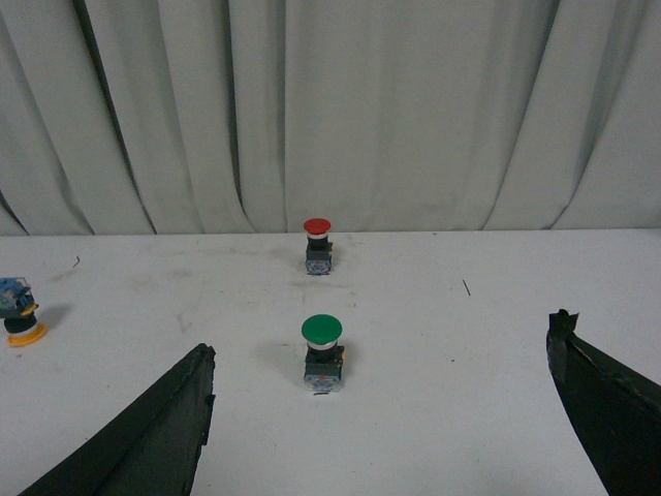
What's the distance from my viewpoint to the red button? 0.575 meters
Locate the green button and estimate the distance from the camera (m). (321, 352), 0.385 meters
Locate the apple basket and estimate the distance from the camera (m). not visible
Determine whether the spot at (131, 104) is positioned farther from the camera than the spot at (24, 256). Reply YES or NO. NO
